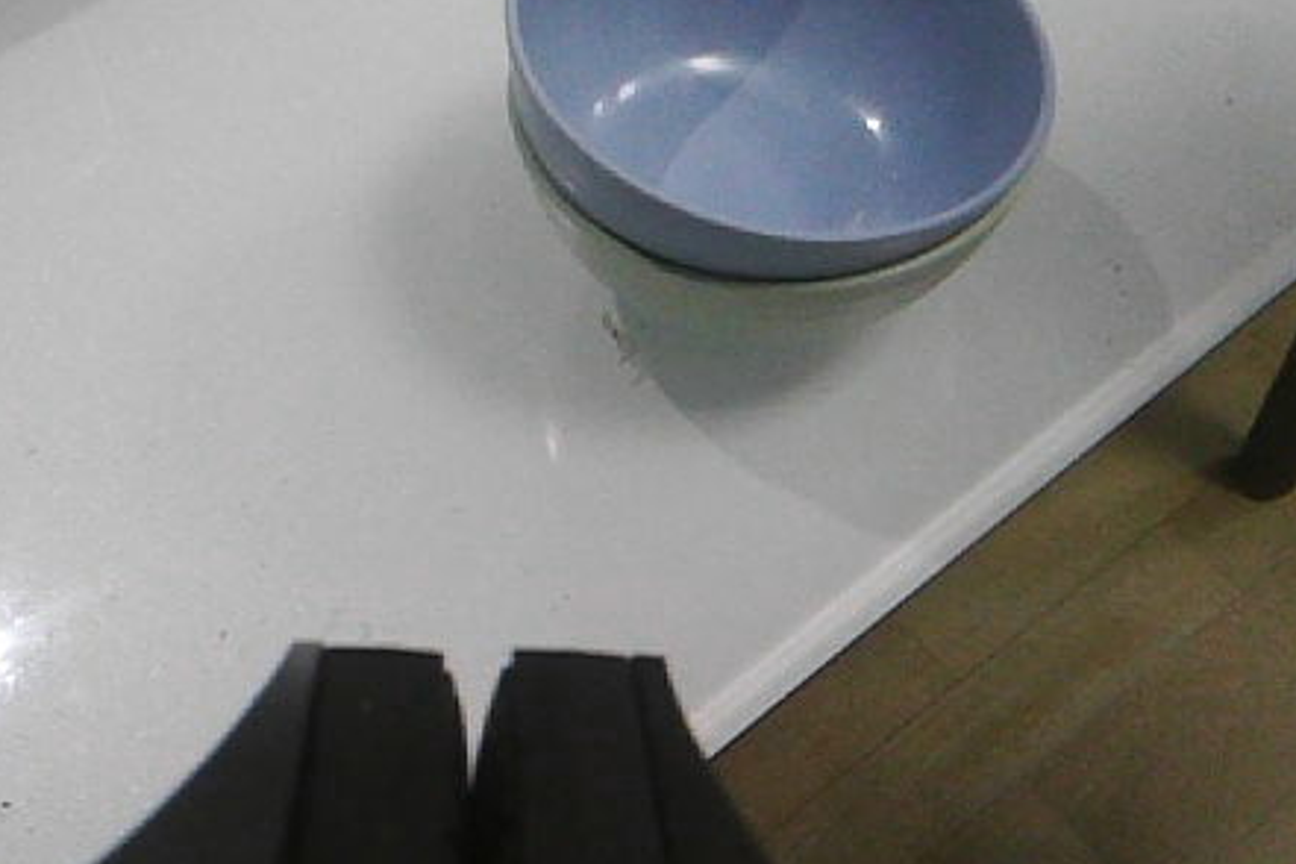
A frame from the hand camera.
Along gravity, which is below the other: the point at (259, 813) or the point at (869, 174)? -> Of the point at (259, 813) and the point at (869, 174), the point at (869, 174) is lower.
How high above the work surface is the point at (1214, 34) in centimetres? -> The point at (1214, 34) is 0.0 cm above the work surface.
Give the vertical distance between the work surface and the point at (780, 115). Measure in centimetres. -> The point at (780, 115) is 2.0 cm above the work surface.
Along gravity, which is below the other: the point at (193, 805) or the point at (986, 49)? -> Of the point at (193, 805) and the point at (986, 49), the point at (986, 49) is lower.
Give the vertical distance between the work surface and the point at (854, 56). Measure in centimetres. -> Measured up from the work surface, the point at (854, 56) is at 2.8 cm.
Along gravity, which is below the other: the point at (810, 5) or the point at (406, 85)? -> The one that's lower is the point at (406, 85).
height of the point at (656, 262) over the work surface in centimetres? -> The point at (656, 262) is 6.0 cm above the work surface.
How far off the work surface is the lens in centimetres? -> The camera is 32.8 cm above the work surface.
